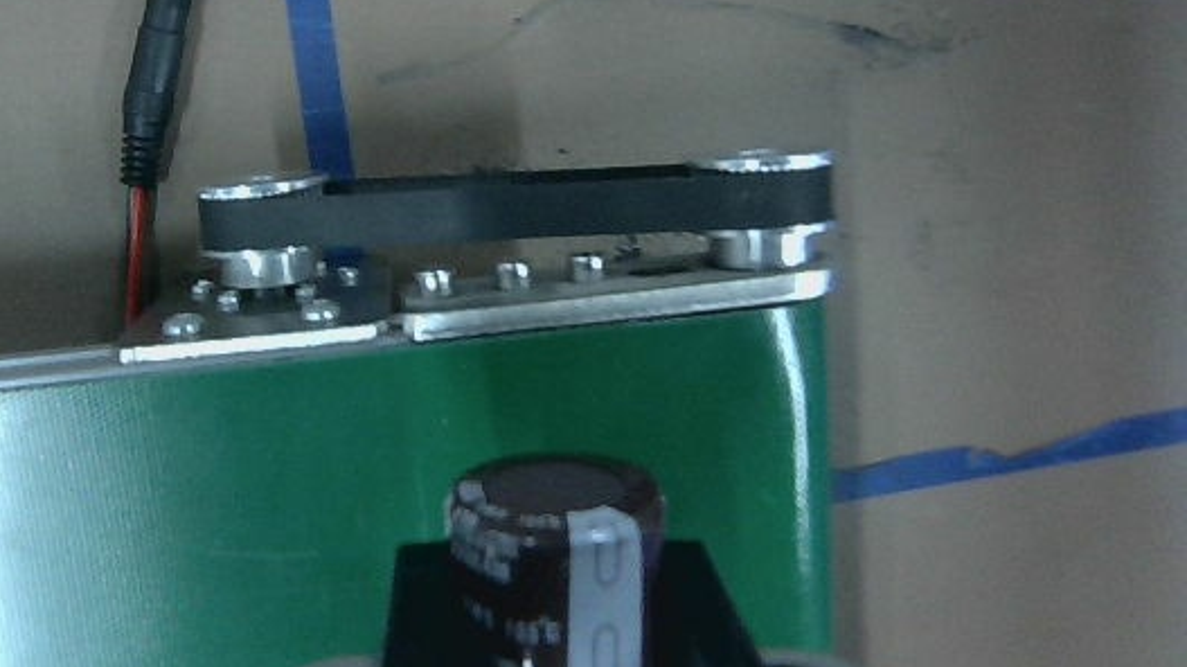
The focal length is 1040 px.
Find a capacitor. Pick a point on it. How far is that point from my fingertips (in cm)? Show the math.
Where the fingertips would meet: pixel (550, 605), depth ≈ 16.0 cm
Capacitor: pixel (559, 537), depth ≈ 13.5 cm
Ahead = object depth - fingertip depth = 13.5 - 16.0 = -2.5 cm
Right of the fingertips ≈ 0.0 cm
Down from the fingertips ≈ -1.8 cm
Total distance = sqrt(ahead^2 + right^2 + down^2) = sqrt((-2.5)^2 + 0.0^2 + (-1.8)^2) = 3.1 cm
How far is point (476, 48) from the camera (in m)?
0.25
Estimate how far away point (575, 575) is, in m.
0.14
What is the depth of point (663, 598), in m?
0.14
